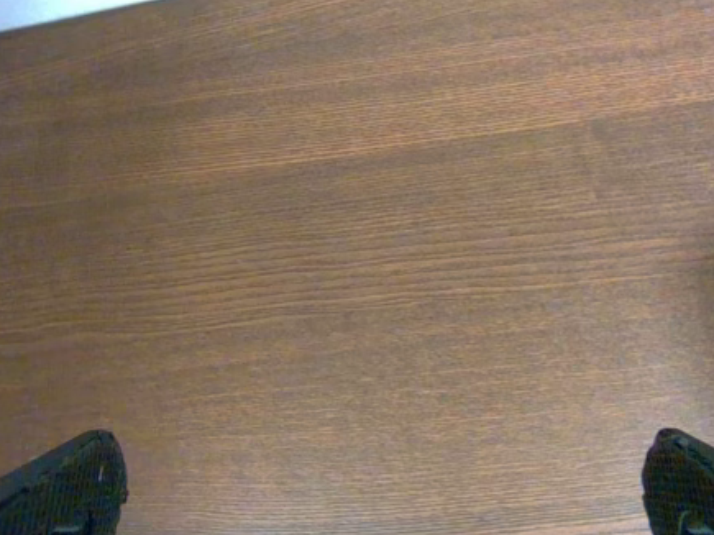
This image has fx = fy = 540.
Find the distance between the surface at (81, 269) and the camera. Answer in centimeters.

39.4cm

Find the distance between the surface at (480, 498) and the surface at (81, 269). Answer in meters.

0.314m

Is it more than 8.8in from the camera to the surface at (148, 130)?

Yes

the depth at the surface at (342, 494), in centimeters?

33.3cm

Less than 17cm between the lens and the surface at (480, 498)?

No

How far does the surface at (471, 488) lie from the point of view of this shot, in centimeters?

31.7cm

